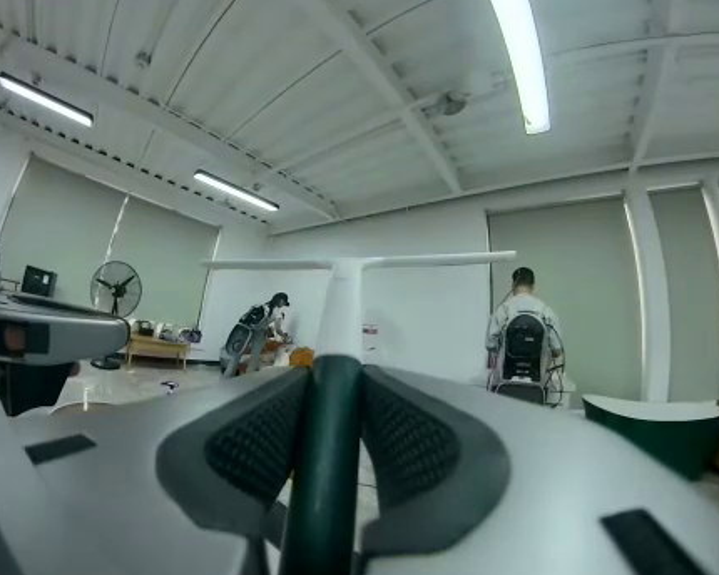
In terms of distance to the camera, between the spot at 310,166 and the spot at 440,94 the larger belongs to the spot at 310,166.
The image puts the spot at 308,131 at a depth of 7 feet.
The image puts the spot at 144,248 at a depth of 10 feet.
